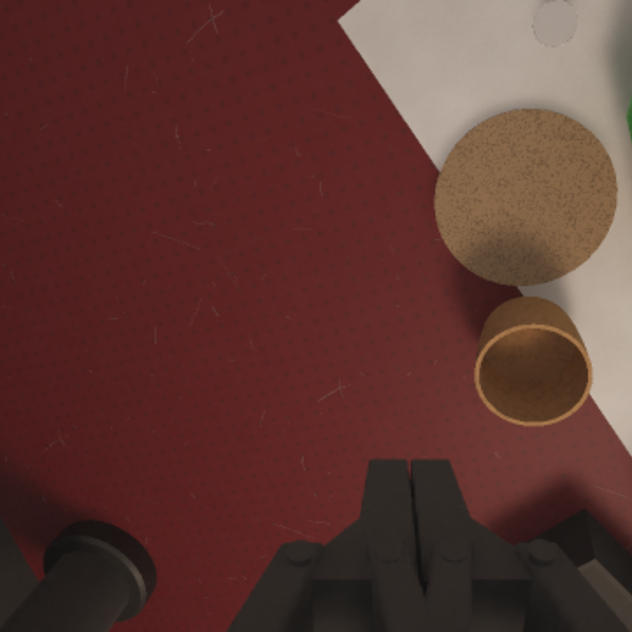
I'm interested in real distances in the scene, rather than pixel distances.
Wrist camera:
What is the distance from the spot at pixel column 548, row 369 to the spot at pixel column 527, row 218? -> Around 0.089 metres.
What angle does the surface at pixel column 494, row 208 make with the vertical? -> Around 90°.
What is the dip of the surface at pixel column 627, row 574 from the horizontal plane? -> Around 90°.
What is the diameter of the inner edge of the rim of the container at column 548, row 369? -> Around 0.054 metres.
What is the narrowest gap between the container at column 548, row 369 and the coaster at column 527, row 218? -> Around 0.007 metres.
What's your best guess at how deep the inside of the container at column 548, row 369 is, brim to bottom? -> Around 0.040 metres.
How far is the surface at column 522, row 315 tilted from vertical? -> Around 2°.
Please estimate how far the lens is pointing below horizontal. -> Around 63°.
